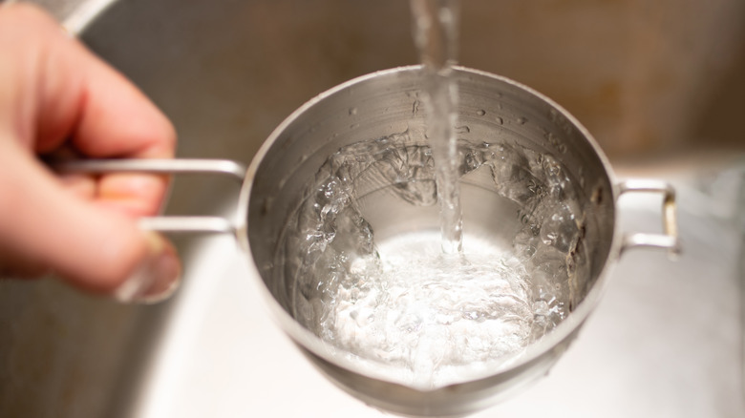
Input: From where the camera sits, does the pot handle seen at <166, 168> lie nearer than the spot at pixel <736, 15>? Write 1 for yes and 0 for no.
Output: 1
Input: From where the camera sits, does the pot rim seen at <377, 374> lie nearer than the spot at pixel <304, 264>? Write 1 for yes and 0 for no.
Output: 1
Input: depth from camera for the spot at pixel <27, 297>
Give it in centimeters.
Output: 30.3 cm
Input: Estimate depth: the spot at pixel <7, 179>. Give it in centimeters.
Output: 22.7 cm
